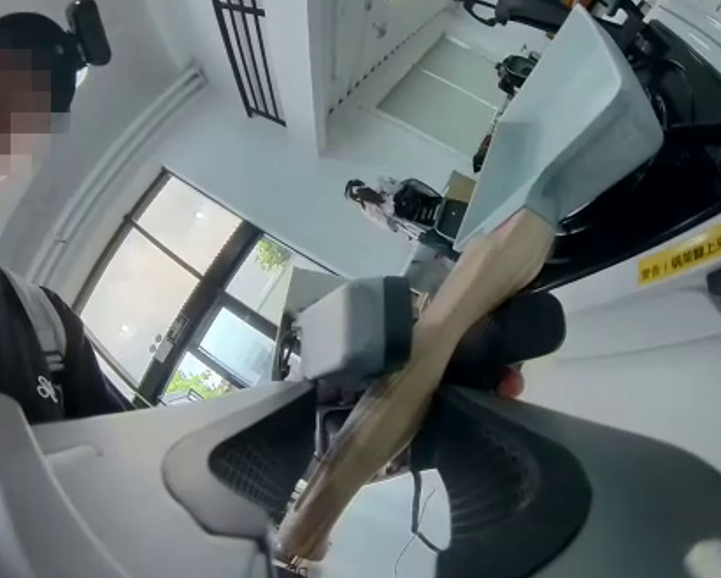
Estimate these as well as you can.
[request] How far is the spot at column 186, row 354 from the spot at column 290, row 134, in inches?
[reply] Roughly 116 inches
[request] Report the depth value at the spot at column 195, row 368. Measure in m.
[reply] Roughly 2.87 meters
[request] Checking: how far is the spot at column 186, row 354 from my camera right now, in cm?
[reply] Roughly 287 centimeters
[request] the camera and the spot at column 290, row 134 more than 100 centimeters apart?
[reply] Yes
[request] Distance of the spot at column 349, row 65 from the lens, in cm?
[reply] Roughly 264 centimeters
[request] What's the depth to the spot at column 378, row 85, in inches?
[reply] Roughly 129 inches
